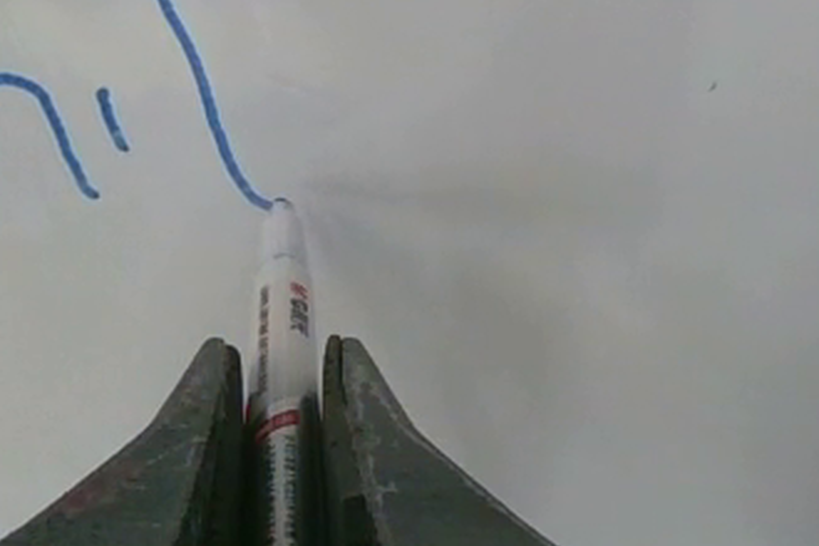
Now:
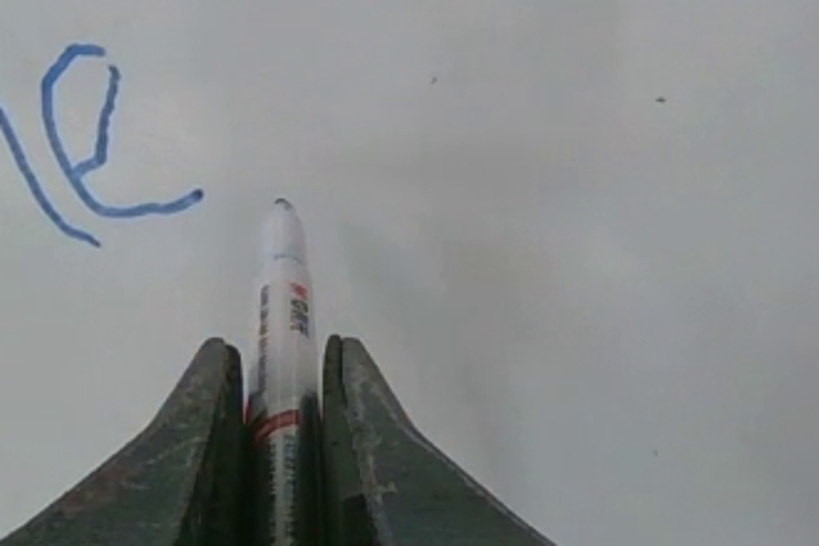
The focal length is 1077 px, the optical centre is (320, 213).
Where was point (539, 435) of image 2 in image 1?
[754, 470]
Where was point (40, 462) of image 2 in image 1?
hidden
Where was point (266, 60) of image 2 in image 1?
[517, 27]
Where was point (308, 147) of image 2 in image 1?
[549, 129]
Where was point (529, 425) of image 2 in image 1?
[744, 458]
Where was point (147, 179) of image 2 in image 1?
[354, 145]
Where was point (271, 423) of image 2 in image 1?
on the gripper
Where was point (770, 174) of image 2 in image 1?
out of view
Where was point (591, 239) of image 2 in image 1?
out of view
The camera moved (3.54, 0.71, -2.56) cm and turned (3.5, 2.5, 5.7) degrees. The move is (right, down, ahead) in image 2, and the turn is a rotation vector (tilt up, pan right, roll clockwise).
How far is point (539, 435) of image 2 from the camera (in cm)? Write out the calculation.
Same point in image 1: (754, 470)
Lens distortion: small
Corrected for the turn = (754, 470) rotated by (-3.5, -2.5, -5.7) degrees = (733, 493)
Shift in x = 733 - 539 = 194 px
Pixels from centre = 733 - 320 = 413 px
Depth = (focal length * move right - pixels from centre * move ahead) / shift = (1077 * 3.54 - 413 * (-2.56)) / 194 = (3812.58 - (-1057.28)) / 194 = 4869.86 / 194 = 25.1 cm
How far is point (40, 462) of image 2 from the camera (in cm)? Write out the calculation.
Same point in image 1: hidden, so can't triangulate
Depth by eye: about 27.9 cm
